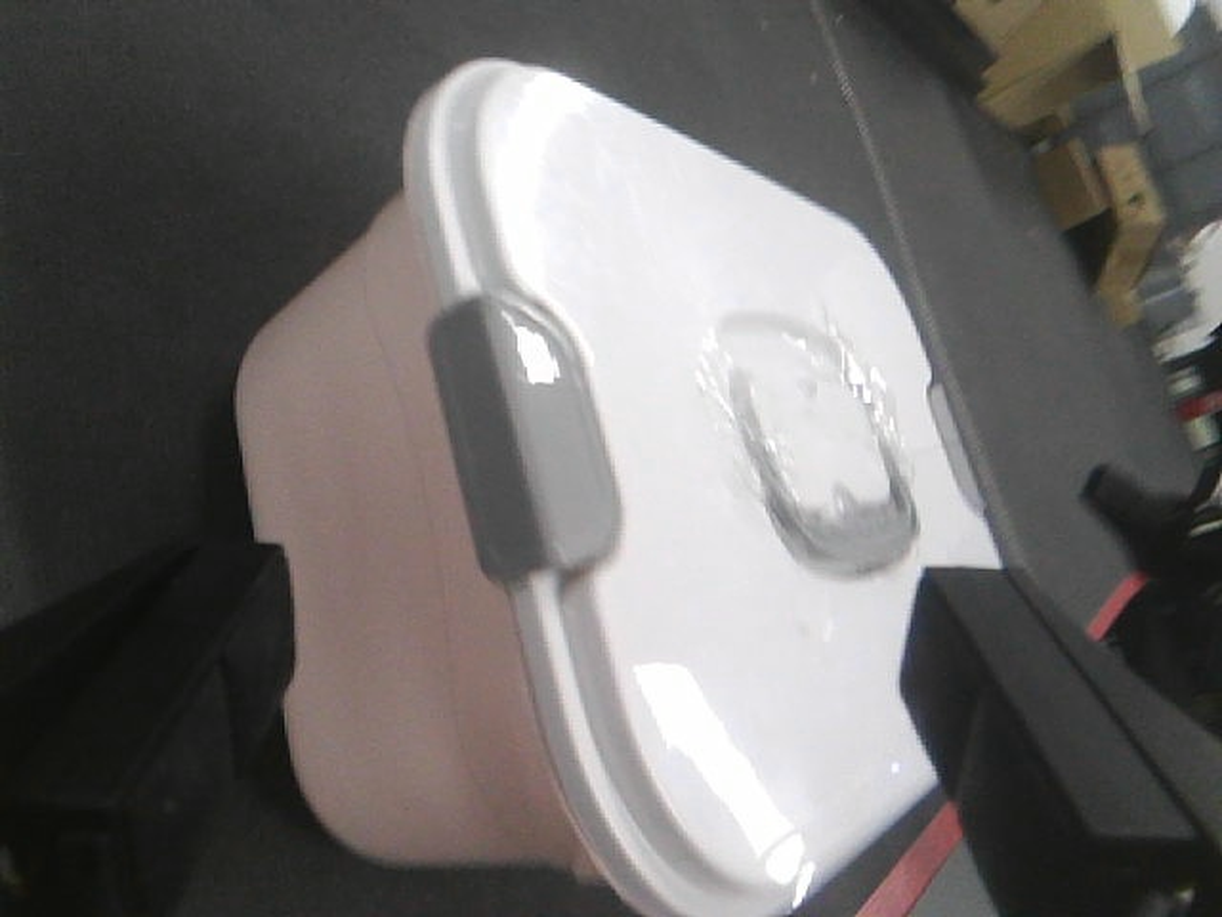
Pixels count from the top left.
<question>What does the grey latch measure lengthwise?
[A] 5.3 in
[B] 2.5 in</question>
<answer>B</answer>
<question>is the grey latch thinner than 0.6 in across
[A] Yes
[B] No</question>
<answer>B</answer>
